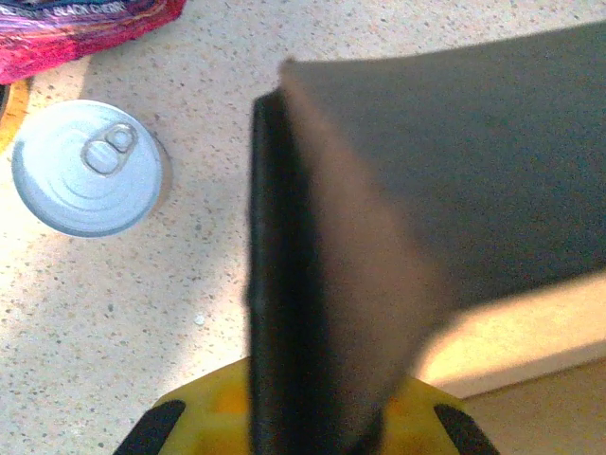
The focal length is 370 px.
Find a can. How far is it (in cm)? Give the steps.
Location: (91, 171)
Endpoints: (37, 217), (135, 119)
Apparent size = √((135 - 37)² + (217 - 119)²) = 139 px
Real size ≈ 7.4 cm
Depth = focal length × real size / apparent size = 370 × 7.4 / 139 = 19.7 cm
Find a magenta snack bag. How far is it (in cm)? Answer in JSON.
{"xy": [44, 33], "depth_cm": 20.7}
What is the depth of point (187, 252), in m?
0.276
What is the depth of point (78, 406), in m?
0.267
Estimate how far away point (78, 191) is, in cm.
20.1
